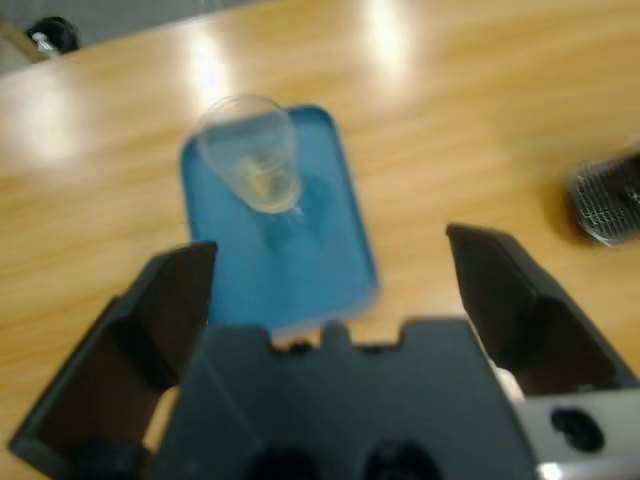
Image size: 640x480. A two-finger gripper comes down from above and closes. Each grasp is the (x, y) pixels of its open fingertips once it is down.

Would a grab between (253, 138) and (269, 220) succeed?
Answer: No

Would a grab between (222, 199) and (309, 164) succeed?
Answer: Yes

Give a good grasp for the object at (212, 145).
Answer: [[212, 190], [308, 167]]

